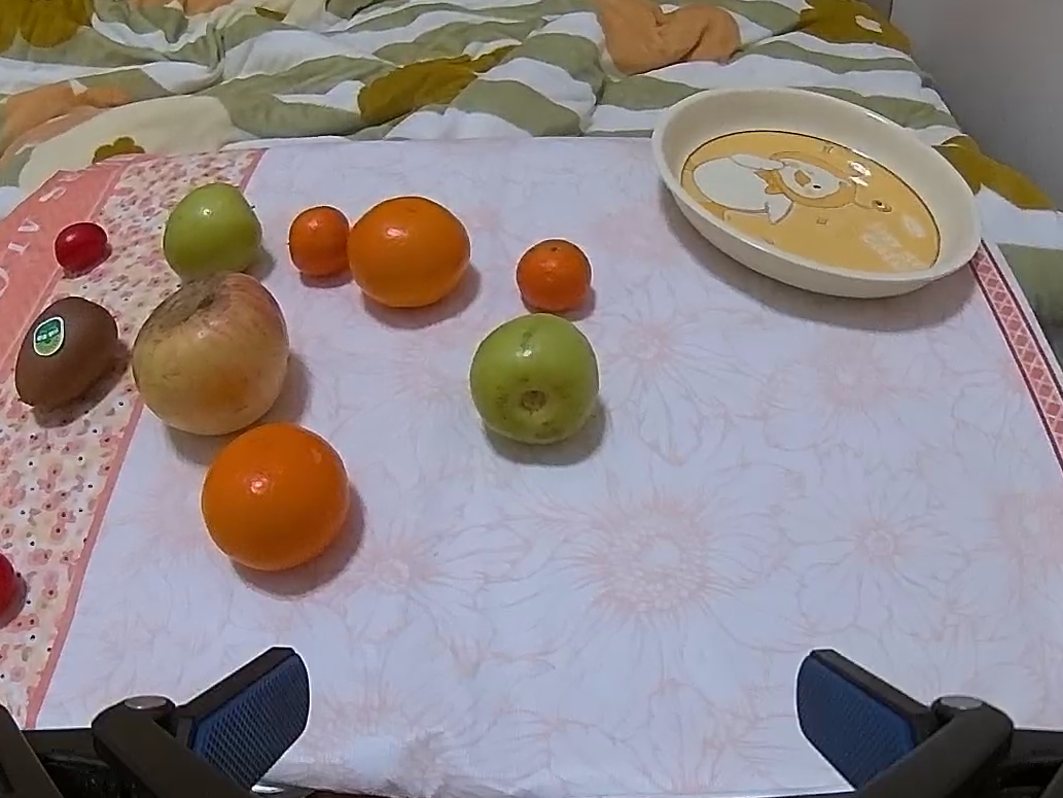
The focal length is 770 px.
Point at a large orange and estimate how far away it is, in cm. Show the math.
Pixel: (275, 495)
Opposite edges: (250, 428), (301, 567)
Size in the image = √((301 − 250)² + (567 − 428)²) = 148 px
Physical size ≈ 5.7 cm
Distance from the camera = focal length × physical size / size in the image = 770 × 5.7 / 148 = 29.7 cm
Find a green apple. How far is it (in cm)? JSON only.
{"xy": [534, 377], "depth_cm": 29.9}
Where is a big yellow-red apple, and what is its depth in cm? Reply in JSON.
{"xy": [210, 369], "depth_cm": 28.9}
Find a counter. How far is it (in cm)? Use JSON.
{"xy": [743, 562], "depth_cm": 30.1}
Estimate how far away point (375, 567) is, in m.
0.297
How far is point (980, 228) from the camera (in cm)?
37.9
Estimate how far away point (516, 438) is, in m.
0.316
